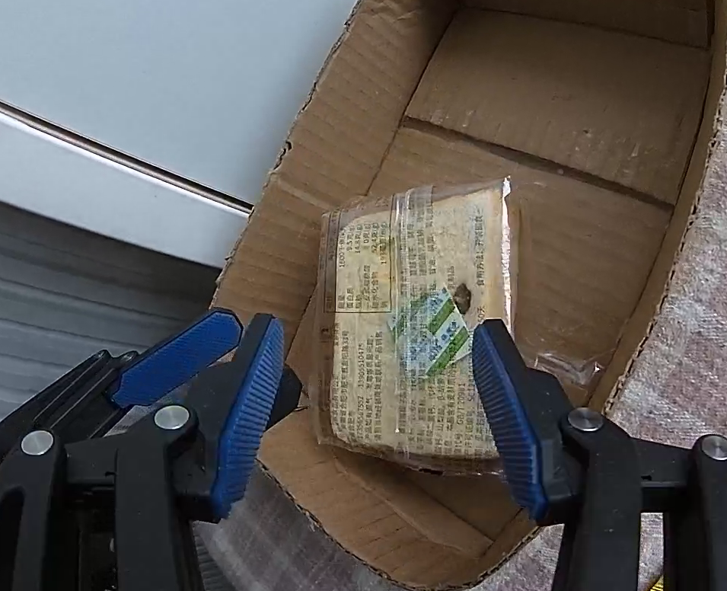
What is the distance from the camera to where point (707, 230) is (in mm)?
152

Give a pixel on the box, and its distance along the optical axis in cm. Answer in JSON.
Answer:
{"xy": [712, 154], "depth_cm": 10.1}

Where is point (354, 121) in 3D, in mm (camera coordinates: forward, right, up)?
(228, -5, 89)

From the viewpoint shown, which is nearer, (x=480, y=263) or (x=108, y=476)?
(x=108, y=476)

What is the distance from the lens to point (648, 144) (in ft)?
0.538

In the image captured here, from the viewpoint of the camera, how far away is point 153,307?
429mm

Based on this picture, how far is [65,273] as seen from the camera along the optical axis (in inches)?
13.84

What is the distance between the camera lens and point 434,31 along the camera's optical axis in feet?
0.759

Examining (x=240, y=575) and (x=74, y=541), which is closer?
(x=74, y=541)

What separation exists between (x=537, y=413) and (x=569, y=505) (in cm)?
2.1

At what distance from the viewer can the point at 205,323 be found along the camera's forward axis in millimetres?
176

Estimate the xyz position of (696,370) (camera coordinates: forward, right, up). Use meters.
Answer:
(0.149, 0.128, -0.036)

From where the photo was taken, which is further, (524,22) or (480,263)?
(524,22)

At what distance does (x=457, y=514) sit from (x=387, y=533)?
39 mm

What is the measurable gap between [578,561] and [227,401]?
2.61 inches

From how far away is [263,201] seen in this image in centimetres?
21.7

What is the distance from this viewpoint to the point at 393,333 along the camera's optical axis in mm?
183

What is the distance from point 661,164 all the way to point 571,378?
9.5 cm
